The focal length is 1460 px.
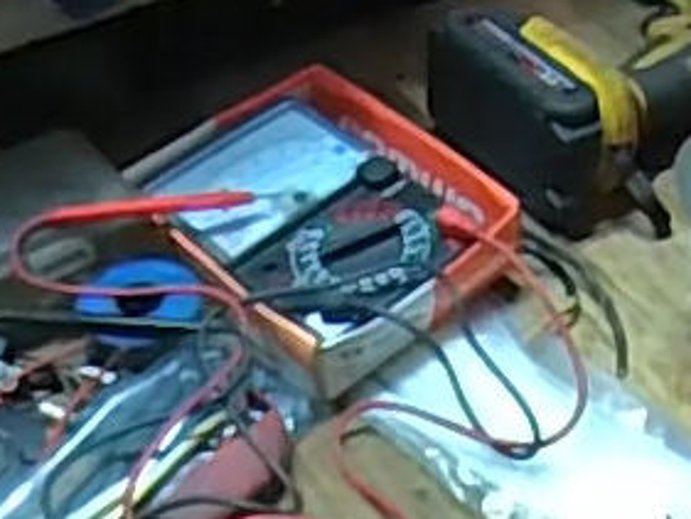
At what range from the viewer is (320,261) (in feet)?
2.249

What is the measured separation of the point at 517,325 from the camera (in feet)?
2.273

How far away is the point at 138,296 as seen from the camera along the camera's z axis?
2.259 feet

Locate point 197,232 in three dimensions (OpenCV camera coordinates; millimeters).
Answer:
(-67, -13, 701)

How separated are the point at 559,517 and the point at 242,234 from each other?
0.205 meters

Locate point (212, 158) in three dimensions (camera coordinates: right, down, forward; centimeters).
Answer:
(-6.4, -5.1, 74.8)

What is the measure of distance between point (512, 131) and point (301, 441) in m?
0.192

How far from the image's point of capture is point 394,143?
0.737 meters

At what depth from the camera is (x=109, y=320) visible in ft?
2.252

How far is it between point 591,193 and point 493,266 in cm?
9.3

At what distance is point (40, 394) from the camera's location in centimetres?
67.3

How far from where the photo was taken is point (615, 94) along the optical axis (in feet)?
2.374

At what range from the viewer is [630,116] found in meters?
0.727

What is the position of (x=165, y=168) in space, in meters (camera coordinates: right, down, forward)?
(-0.087, -0.046, 0.749)

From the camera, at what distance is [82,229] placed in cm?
68.7
